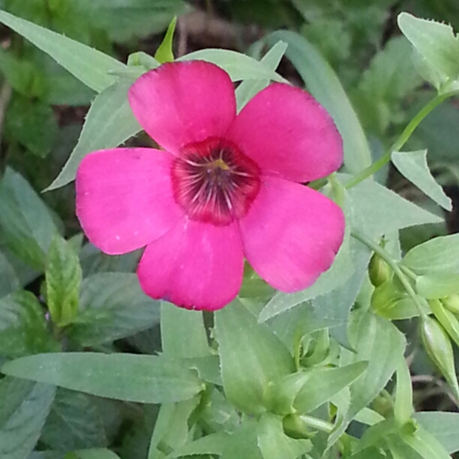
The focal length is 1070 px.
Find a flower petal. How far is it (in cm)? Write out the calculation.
Pixel: (291, 234)
Edges: (289, 181), (292, 291)
Size in pixels = √((292 - 289)² + (291 - 181)²) = 110 px
Actual size ≈ 1.4 cm
Depth = focal length · actual size / size in pixels = 1070 · 1.4 / 110 = 13.6 cm
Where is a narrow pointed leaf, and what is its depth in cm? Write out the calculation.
Pixel: (102, 128)
Edges: (49, 190), (133, 81)
Size in pixels = √((133 - 49)² + (190 - 81)²) = 138 px
Actual size ≈ 1.8 cm
Depth = focal length · actual size / size in pixels = 1070 · 1.8 / 138 = 14.0 cm
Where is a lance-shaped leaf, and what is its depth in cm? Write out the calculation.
Pixel: (378, 356)
Edges: (333, 443), (382, 319)
Size in pixels = √((382 - 333)² + (443 - 319)²) = 133 px
Actual size ≈ 1.9 cm
Depth = focal length · actual size / size in pixels = 1070 · 1.9 / 133 = 15.3 cm
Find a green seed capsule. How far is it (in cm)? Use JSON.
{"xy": [379, 271], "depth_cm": 16.1}
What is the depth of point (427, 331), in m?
0.147
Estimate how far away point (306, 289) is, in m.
0.140
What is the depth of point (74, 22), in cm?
19.5
